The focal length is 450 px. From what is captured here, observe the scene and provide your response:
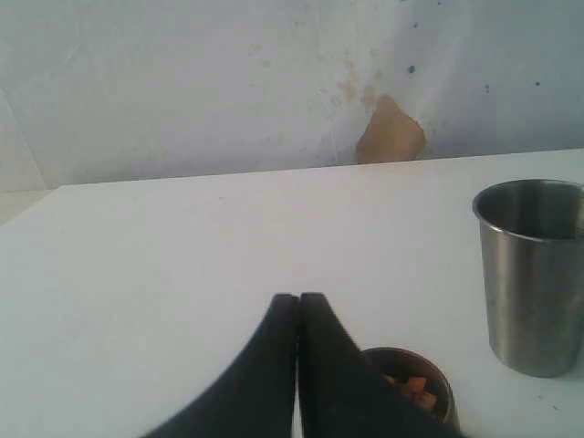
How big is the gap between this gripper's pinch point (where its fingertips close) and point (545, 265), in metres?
0.215

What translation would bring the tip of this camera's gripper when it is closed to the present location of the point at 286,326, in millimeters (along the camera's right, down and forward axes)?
(-2, -5, -24)

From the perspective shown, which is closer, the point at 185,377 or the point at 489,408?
the point at 489,408

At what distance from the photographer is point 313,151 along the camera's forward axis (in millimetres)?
745

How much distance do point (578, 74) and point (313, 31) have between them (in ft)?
1.245

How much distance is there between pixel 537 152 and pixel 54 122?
2.587 feet

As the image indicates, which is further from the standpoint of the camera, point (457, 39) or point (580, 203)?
point (457, 39)

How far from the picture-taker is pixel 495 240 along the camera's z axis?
0.288 meters

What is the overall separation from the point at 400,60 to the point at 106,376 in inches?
21.61

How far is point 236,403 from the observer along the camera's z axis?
2.67 inches

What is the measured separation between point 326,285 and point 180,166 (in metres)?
0.440

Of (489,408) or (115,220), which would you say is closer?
(489,408)

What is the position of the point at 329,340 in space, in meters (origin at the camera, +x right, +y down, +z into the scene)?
(0.008, 0.028, 0.090)

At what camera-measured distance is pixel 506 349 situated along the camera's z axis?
12.83 inches

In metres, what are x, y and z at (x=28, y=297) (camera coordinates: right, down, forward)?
(-0.283, 0.106, 0.491)

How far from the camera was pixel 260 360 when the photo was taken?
0.082 m

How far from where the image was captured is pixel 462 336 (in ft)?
1.195

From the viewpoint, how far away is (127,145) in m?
0.786

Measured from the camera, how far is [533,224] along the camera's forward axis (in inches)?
13.24

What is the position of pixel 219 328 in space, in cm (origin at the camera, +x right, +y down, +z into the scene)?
(-6.4, 11.7, 40.6)

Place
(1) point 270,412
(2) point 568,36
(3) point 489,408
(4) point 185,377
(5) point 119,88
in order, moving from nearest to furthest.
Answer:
(1) point 270,412 < (3) point 489,408 < (4) point 185,377 < (2) point 568,36 < (5) point 119,88

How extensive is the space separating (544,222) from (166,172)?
62.4 centimetres

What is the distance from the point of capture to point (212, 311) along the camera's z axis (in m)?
0.430

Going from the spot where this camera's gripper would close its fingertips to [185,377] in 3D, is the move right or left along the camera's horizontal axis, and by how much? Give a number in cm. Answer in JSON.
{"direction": "left", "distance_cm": 8.5}

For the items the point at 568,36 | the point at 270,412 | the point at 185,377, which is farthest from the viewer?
the point at 568,36

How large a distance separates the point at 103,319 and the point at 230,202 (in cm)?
26.1

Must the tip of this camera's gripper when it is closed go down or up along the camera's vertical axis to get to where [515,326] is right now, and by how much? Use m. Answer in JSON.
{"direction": "down", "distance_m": 0.055}
